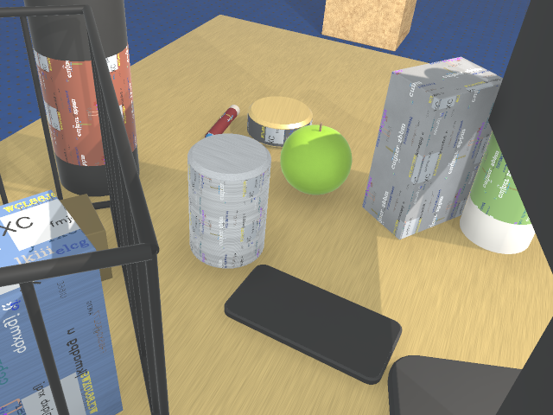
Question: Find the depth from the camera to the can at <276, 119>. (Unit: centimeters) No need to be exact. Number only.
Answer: 69

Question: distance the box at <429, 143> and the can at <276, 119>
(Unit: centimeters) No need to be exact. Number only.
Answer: 24

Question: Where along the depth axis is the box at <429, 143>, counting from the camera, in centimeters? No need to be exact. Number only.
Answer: 51

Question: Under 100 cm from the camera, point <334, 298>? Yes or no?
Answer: Yes

